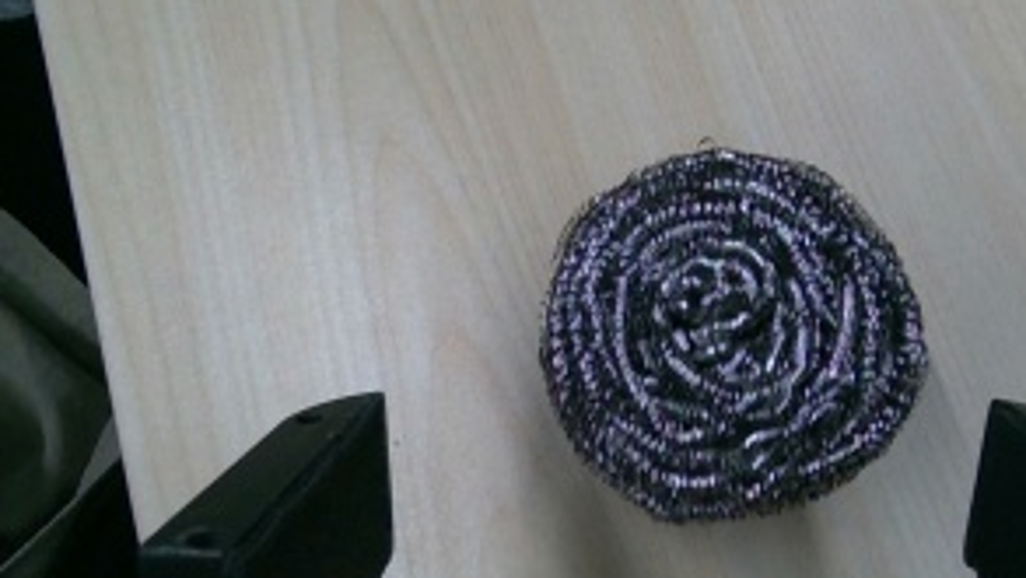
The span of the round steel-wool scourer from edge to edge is 0.055 m.
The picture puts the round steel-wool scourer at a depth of 0.107 m.
